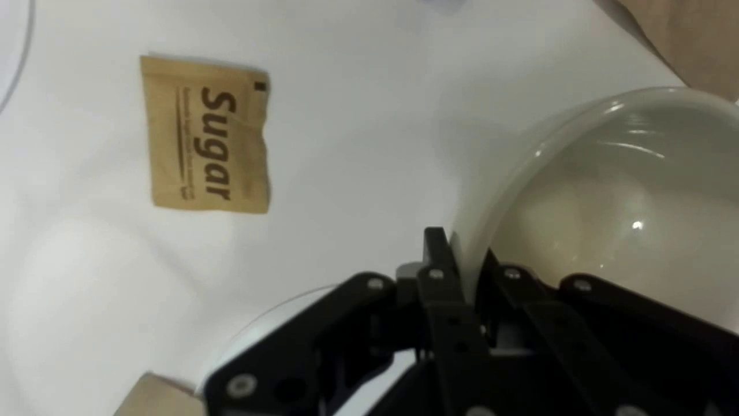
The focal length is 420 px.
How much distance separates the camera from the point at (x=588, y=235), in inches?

Around 8.0 in

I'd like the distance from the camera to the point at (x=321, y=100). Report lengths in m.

Around 0.186 m

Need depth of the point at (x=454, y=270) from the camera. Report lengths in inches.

Around 5.2 in

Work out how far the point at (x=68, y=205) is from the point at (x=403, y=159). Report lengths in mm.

Around 147 mm

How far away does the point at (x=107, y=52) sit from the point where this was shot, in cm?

Around 16.6 cm

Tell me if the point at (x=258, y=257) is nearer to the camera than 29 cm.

Yes

